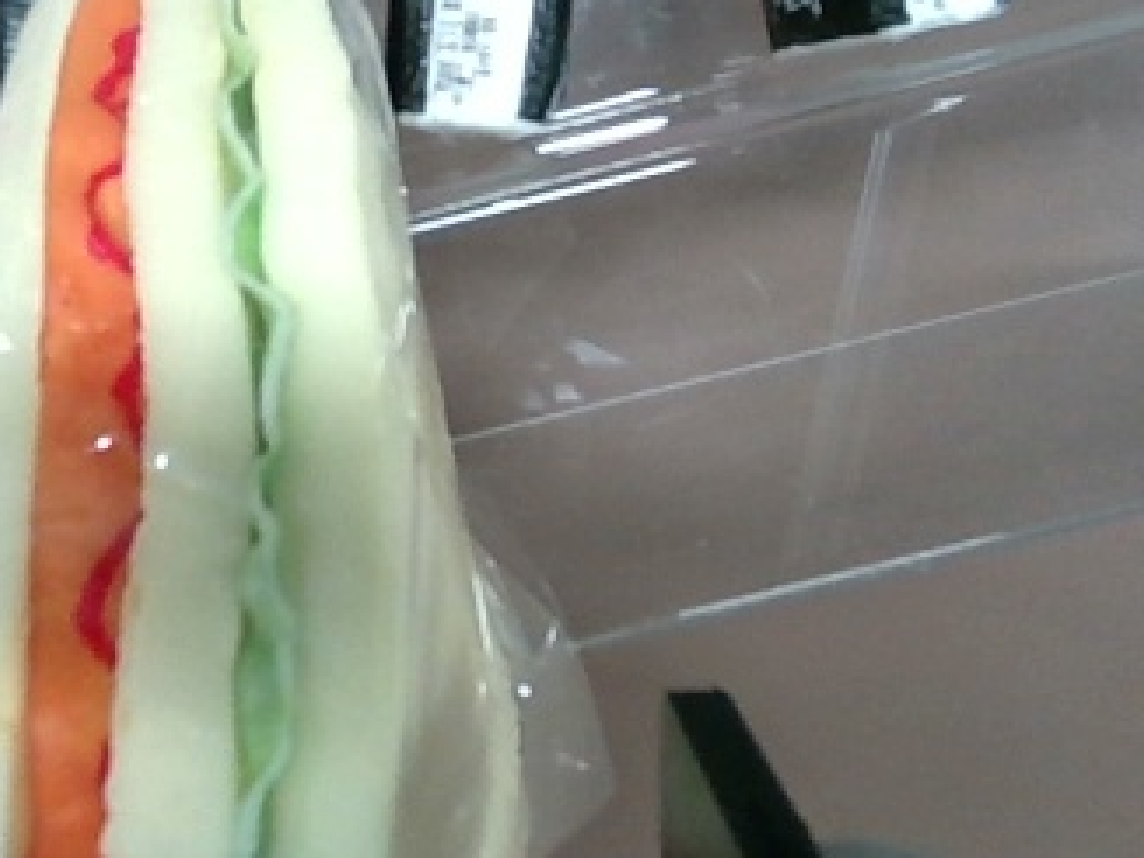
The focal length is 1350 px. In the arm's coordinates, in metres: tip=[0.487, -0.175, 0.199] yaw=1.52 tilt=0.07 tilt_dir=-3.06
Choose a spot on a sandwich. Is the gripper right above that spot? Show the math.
Sandwich: pixel (208, 527)
Spot straight below the gripper: (291, 710)
Gap right in the image ≈ -0.007 m
Gap up in the image ≈ 0.026 m
Image right, in the arm's axes = (cos(yaw), sin(yaw)) = (cos(1.52), sin(1.52)) = (0.051, 0.999)
Image up, in the arm's axes = (-sin(yaw), cos(yaw)) = (-0.999, 0.051)
Move = gap right * image right + gap up * image up = -0.007 * (0.051, 0.999) + 0.026 * (-0.999, 0.051) = (-0.026, -0.006) m
New position = tip + move = (0.487, -0.175) + (-0.026, -0.006) = (0.461, -0.181) m
Distance to move = sqrt((-0.026)^2 + (-0.006)^2) = 0.027 m
Lined up (within 0.02 m)? 0.027 >= 0.02, so no
